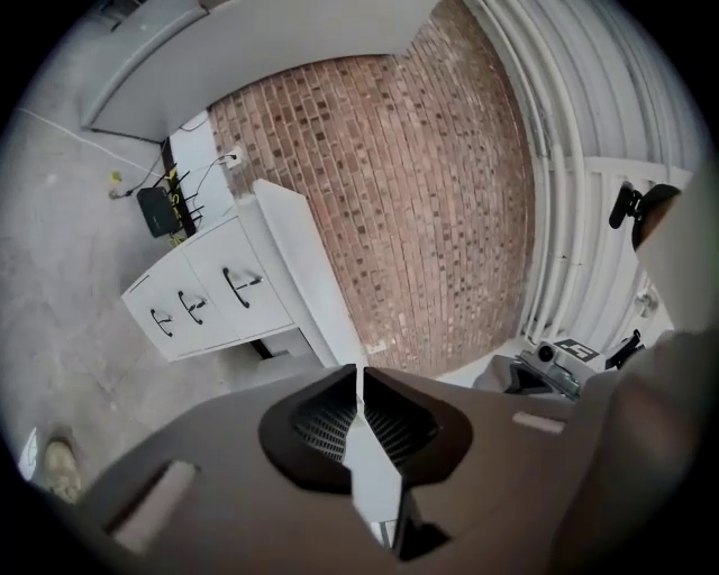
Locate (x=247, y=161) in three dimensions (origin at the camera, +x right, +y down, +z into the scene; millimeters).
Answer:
(-599, -678, 690)

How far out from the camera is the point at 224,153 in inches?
25.17

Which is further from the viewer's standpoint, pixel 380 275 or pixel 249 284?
pixel 380 275

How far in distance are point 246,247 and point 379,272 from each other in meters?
0.82

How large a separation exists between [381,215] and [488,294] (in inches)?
46.20

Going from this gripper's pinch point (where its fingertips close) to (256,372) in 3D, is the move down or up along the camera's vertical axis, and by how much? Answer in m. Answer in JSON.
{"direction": "down", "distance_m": 0.543}

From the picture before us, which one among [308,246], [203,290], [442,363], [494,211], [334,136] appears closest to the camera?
[203,290]

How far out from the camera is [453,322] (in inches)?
52.97

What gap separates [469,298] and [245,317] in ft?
4.88

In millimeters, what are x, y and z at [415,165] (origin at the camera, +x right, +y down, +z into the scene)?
(319, -696, 825)

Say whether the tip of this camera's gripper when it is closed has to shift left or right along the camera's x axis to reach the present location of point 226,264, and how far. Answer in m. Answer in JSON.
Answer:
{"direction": "left", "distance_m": 0.328}

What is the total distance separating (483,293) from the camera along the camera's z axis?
1.27 m

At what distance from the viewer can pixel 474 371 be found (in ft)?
5.13

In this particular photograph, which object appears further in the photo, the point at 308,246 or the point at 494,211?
the point at 494,211

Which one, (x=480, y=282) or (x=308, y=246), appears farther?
(x=480, y=282)

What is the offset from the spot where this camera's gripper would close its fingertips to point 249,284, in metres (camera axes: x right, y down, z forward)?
(-0.276, -0.059, 0.265)

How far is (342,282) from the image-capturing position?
105.3 cm

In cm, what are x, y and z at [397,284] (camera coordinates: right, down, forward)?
(25.2, -1.5, 111.3)

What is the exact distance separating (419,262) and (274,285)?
3.031 ft

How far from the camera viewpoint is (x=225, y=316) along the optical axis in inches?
15.91

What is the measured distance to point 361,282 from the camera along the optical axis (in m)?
1.07

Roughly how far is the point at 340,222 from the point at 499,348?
223.4cm

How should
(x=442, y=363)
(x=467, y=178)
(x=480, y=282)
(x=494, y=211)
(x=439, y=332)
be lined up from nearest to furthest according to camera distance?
(x=467, y=178) < (x=494, y=211) < (x=480, y=282) < (x=439, y=332) < (x=442, y=363)

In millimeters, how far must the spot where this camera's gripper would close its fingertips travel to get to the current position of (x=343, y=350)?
487

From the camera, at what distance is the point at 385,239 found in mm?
981

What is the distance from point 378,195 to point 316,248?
493 mm

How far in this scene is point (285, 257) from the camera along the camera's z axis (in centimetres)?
31.0
